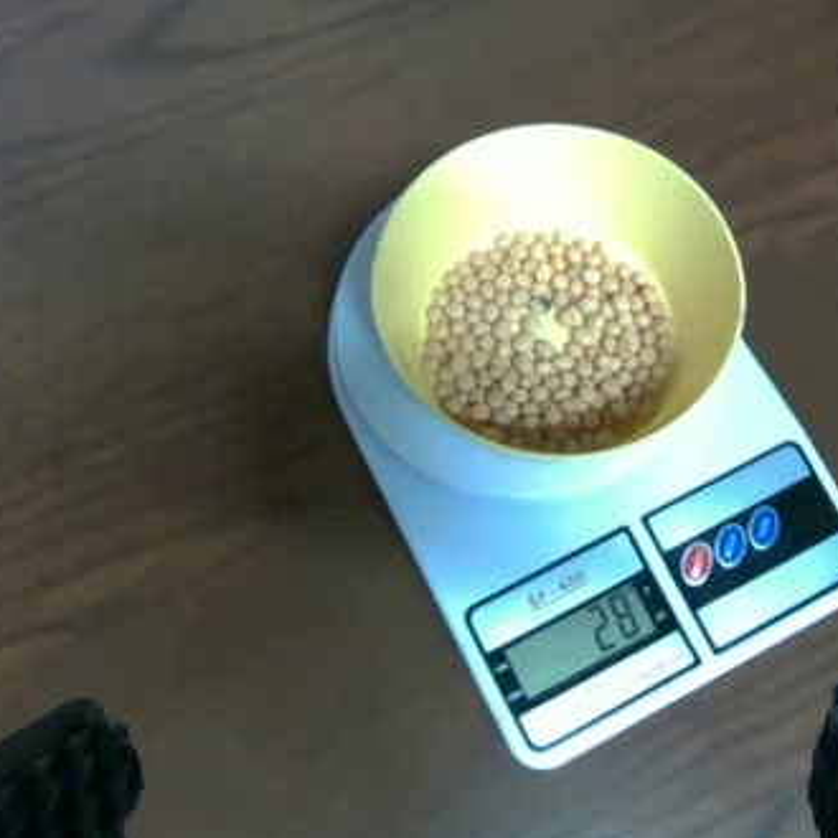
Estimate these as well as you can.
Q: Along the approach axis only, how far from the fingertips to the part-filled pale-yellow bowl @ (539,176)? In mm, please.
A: 237
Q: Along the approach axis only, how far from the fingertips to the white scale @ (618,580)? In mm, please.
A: 176
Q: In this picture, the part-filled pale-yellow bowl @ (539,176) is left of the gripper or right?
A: right
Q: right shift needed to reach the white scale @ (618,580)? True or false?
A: true
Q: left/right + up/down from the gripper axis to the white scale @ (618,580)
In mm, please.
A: right by 51, down by 98
